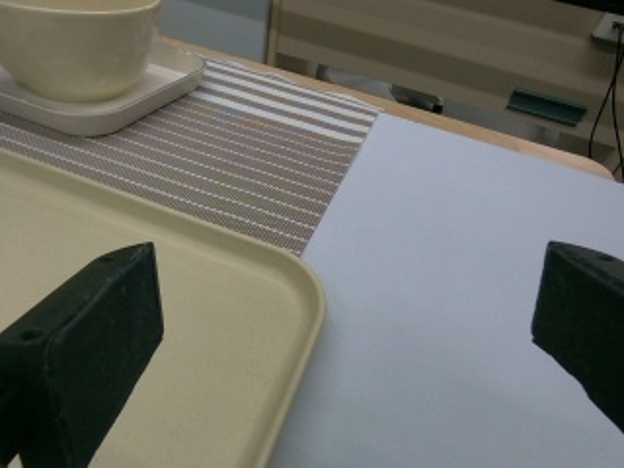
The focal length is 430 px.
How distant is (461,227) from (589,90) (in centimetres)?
122.6

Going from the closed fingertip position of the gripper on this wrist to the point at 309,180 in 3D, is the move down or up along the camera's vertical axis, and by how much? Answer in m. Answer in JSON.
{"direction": "up", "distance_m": 0.041}

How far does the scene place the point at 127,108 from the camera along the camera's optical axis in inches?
10.81

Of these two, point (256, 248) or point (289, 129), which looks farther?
point (289, 129)

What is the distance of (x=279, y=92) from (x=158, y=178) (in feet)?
0.555

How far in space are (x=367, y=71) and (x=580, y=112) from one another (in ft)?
2.116

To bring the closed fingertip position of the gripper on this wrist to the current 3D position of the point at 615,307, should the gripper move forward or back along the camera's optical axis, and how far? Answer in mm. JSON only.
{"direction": "back", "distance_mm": 33}

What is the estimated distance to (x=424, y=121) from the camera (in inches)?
17.15

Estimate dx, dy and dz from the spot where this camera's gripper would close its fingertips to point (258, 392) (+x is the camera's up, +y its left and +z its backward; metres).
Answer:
(-0.050, 0.028, -0.038)

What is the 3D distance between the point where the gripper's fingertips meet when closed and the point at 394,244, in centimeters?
12.7

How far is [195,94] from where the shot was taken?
343 millimetres

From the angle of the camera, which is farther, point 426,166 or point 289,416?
point 426,166

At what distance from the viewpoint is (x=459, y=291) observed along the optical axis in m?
0.213

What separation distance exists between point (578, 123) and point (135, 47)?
134.4 cm

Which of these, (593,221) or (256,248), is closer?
(256,248)

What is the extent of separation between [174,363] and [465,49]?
4.374 ft

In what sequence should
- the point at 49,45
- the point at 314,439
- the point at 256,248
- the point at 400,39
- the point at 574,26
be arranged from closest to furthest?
the point at 314,439 < the point at 256,248 < the point at 49,45 < the point at 574,26 < the point at 400,39

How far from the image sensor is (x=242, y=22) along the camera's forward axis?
1.391 m

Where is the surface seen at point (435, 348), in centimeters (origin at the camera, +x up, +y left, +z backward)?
(-4.9, -5.3, -18.3)

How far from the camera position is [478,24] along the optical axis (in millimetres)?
1189

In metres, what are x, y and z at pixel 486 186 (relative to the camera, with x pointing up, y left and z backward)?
(0.034, -0.125, -0.303)

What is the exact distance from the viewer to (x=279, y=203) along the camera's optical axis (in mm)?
245

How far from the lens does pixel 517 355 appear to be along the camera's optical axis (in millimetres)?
187

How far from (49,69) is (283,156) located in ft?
0.508

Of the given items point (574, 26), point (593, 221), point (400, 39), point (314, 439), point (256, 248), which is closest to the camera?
point (314, 439)

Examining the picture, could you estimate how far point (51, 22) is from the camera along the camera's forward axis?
9.37 inches

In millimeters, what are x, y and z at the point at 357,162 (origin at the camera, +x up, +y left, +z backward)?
(50, -32, -299)
